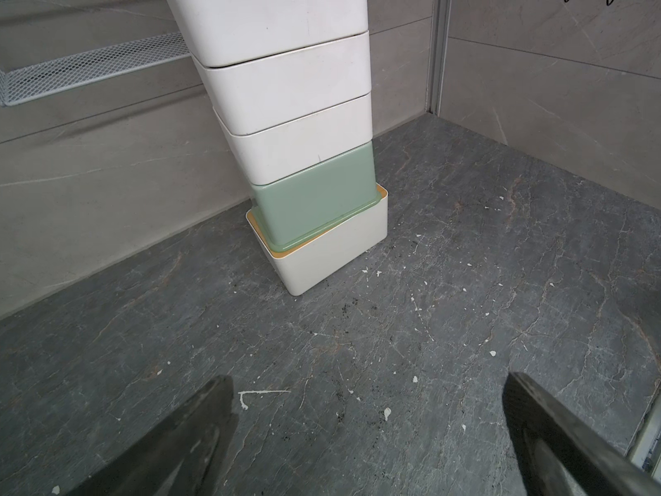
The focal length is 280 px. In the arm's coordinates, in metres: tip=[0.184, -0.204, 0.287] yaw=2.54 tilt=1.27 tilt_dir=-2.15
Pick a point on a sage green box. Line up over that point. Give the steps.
Sage green box: at (300, 205)
Spot straight below the gripper: (389, 492)
Error right in the image ≈ -0.100 m
Error up in the image ≈ 0.261 m
Image right, in the arm's axes = (cos(yaw), sin(yaw)) = (cos(2.54), sin(2.54)) = (-0.824, 0.566)
Image up, in the arm's axes = (-sin(yaw), cos(yaw)) = (-0.566, -0.824)
Move = error right × image right + error up × image up = -0.100 × (-0.824, 0.566) + 0.261 × (-0.566, -0.824) = (-0.065, -0.272) m
Goal = tip + move = (0.184, -0.204) + (-0.065, -0.272) = (0.119, -0.476) m
Length of the move = √((-0.065)² + (-0.272)²) = 0.280 m
Lined up to begin with (within 0.02 m)? 0.280 ≥ 0.02, so no
